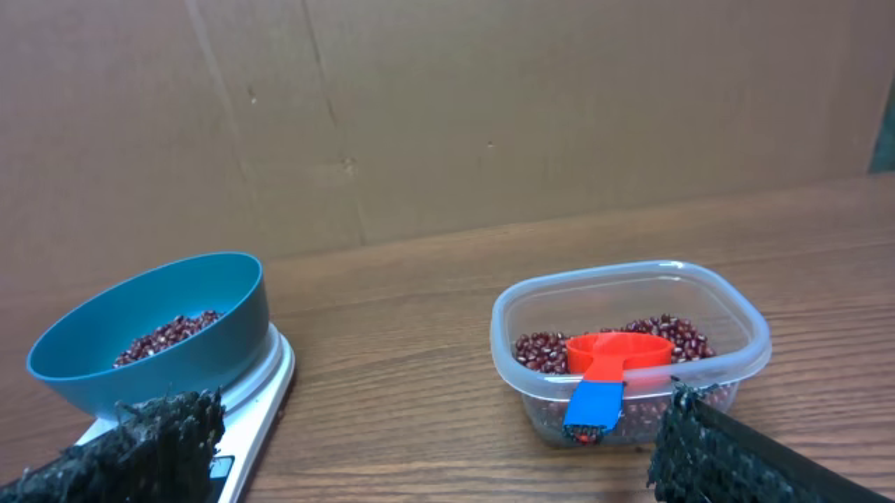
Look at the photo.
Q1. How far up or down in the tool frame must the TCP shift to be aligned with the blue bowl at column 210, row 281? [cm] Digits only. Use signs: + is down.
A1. 13.5

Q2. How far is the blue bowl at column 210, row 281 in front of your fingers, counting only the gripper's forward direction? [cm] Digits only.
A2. 30.5

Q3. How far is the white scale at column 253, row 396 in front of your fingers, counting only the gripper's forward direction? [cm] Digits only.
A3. 20.2

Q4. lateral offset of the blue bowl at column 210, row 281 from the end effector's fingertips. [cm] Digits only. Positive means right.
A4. -22.4

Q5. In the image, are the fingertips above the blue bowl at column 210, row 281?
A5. no

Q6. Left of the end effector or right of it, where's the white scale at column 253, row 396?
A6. left

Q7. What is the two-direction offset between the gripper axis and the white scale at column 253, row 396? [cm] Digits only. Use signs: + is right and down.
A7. (-15.0, 18.1)

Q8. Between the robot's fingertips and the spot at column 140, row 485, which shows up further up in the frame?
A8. the robot's fingertips

